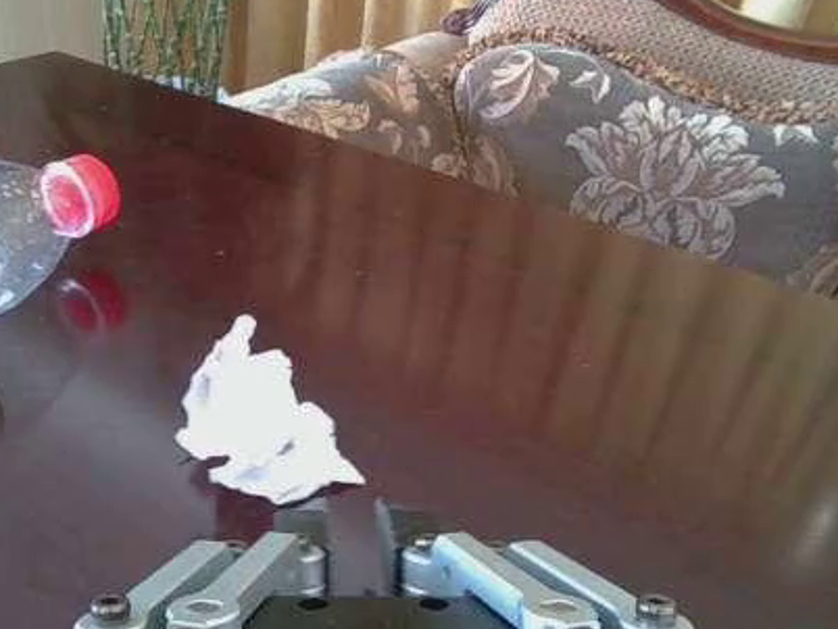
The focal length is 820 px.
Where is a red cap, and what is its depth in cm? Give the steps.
Position in the image: (80, 188)
Edge pixels: (69, 159), (92, 230)
Apparent span = sqrt((92 - 69)**2 + (230 - 159)**2) = 75 px
True span ~ 3.2 cm
Distance = focal length * true span / apparent span = 820 * 3.2 / 75 = 35.0 cm
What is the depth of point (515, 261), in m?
0.394
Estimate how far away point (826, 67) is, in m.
1.263
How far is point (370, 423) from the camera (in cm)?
29.0
